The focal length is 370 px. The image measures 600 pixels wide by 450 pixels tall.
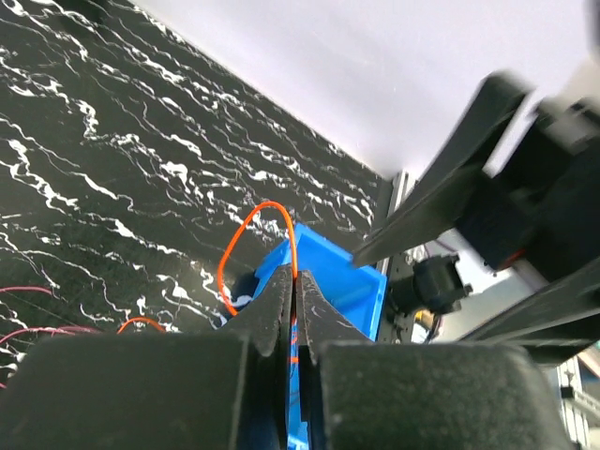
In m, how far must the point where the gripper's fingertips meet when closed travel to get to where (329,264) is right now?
0.367

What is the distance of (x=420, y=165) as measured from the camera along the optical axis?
81.3 cm

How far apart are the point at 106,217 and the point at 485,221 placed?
44.3cm

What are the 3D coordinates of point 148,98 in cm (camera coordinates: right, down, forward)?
(-24.3, -20.6, 57.8)

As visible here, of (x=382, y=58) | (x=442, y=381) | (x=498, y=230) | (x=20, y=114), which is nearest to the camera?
(x=442, y=381)

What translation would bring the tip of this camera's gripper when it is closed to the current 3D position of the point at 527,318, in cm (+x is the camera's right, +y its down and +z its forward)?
(9.7, 1.9, 0.4)

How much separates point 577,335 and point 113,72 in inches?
25.59

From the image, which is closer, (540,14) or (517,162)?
(517,162)

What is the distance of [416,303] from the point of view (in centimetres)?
60.1

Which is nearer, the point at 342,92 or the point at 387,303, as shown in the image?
the point at 387,303

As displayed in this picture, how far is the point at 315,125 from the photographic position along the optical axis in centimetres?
74.9

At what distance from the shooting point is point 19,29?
0.519 metres

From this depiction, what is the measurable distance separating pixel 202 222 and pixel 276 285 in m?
0.440

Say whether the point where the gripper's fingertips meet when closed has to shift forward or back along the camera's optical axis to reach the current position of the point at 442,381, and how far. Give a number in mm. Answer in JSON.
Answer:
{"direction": "back", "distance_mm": 114}

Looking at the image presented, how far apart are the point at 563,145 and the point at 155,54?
2.110 feet

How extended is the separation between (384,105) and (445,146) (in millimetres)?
568

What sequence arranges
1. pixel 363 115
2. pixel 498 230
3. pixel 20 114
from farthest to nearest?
1. pixel 363 115
2. pixel 20 114
3. pixel 498 230

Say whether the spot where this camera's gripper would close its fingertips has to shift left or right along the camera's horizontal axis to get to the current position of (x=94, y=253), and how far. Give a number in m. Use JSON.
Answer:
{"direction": "left", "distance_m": 0.252}

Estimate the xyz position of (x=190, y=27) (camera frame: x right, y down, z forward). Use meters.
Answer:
(-0.207, -0.376, 0.679)

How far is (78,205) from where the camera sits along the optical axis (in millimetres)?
459

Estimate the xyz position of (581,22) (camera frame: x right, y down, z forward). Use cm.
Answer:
(41.4, -30.3, 53.5)

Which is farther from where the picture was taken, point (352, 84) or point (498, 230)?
point (352, 84)

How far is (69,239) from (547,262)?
0.478 meters

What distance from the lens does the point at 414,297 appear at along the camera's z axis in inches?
23.61

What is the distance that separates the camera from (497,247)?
8.12 inches

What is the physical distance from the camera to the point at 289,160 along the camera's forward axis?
2.209ft

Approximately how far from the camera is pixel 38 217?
16.95 inches
